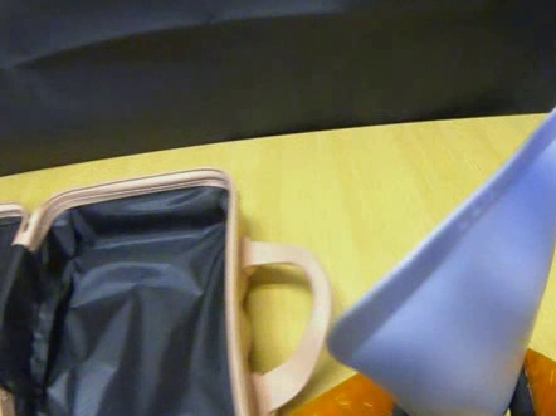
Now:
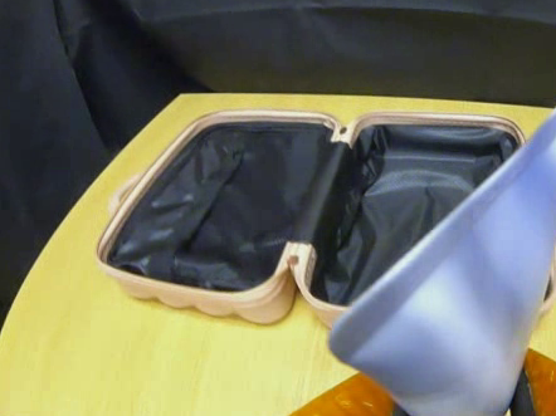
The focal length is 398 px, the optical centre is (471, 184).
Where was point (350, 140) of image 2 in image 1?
[32, 238]
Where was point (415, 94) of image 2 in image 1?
[151, 147]
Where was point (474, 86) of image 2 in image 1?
[214, 121]
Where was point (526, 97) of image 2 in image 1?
[291, 122]
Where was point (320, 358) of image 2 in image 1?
out of view
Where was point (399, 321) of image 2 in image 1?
on the gripper
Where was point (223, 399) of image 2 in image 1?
out of view
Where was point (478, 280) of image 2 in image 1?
on the gripper
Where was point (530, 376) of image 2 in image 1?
on the gripper
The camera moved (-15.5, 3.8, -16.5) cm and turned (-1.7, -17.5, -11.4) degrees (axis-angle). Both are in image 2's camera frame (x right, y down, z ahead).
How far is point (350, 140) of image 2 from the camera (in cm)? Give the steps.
In image 1: (32, 238)
Lens distortion: too large to triangulate
Estimated depth: about 44.9 cm
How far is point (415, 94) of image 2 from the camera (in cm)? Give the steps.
In image 1: (151, 147)
Lens distortion: too large to triangulate
Estimated depth: about 63.7 cm
